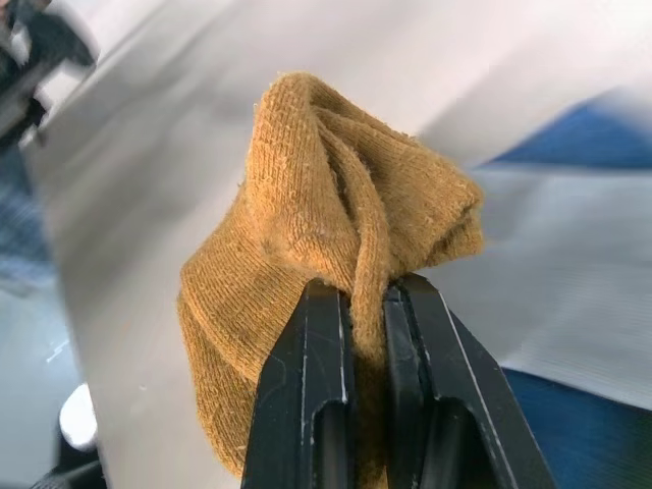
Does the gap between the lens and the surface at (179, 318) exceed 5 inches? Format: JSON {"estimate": false}
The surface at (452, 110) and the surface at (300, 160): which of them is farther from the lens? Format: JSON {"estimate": "surface at (452, 110)"}
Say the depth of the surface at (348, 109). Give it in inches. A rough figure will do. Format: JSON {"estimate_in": 4}
